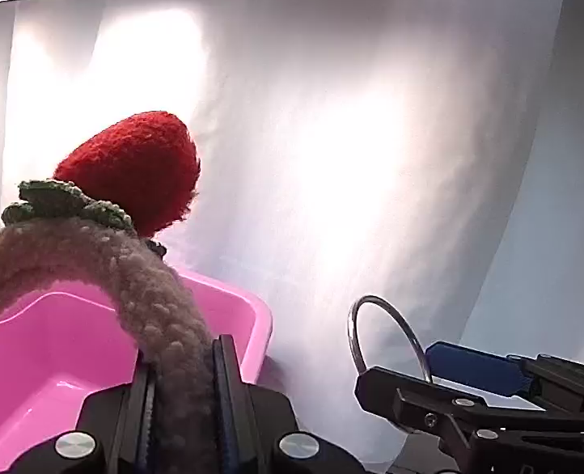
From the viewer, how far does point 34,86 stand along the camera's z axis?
40.8 centimetres

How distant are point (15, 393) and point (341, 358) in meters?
0.34

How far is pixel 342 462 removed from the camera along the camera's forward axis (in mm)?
76

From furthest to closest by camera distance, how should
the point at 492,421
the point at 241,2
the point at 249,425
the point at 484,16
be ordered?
the point at 241,2
the point at 484,16
the point at 492,421
the point at 249,425

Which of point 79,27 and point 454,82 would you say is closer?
point 454,82

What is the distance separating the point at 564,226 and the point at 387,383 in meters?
0.33

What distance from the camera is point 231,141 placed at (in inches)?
16.97

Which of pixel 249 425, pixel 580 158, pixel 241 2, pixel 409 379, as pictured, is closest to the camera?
pixel 249 425

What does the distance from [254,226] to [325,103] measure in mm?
140

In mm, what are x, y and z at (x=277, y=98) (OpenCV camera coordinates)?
(-11, -122, 430)

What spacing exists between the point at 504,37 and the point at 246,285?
1.135 ft

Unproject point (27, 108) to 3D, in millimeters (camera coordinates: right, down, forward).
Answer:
(-249, -125, 417)

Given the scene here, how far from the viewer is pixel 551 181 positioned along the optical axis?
41.6 cm

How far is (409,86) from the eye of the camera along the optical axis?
351 mm

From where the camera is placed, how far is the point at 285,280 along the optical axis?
50.5cm

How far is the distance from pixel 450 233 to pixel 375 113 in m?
0.11

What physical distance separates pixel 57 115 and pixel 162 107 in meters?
0.13

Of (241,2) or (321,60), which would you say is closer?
(241,2)

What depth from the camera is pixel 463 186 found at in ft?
1.11

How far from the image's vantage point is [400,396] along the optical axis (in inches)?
7.01

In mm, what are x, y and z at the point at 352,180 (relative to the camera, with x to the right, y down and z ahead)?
(52, -47, 424)

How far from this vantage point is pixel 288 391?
0.52 m

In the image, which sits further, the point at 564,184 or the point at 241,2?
the point at 564,184
